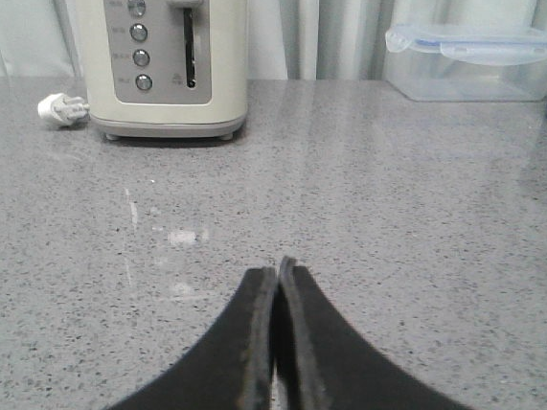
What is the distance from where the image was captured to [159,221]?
332 millimetres

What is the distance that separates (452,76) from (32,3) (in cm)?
53.8

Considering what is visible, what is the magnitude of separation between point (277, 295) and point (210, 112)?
0.34 m

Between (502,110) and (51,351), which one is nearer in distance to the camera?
(51,351)

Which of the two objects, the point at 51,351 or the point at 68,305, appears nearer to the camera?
the point at 51,351

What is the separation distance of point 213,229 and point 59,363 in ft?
0.43

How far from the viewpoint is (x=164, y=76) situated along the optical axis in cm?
40.3

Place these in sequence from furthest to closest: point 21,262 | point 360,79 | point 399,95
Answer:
point 360,79, point 399,95, point 21,262

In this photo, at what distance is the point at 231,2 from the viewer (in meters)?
0.39

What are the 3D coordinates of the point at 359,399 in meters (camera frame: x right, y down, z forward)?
(0.012, 0.026, 0.065)

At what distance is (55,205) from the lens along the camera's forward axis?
34.7cm

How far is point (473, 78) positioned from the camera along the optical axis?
585 millimetres

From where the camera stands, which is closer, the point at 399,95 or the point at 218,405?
the point at 218,405

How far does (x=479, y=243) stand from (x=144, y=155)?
0.29 metres

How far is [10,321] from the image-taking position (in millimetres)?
245

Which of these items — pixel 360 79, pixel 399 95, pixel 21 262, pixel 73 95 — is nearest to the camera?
pixel 21 262

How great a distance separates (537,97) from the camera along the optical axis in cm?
61.1

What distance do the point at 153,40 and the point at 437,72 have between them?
0.36 metres

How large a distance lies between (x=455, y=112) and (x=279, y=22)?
0.860ft

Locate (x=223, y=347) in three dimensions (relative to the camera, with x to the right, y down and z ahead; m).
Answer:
(-0.008, 0.024, 0.081)

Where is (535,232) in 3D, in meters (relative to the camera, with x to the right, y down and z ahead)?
(0.187, 0.019, 0.337)

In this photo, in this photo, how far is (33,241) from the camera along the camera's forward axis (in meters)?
0.31

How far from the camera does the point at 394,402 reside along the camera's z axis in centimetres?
6.4
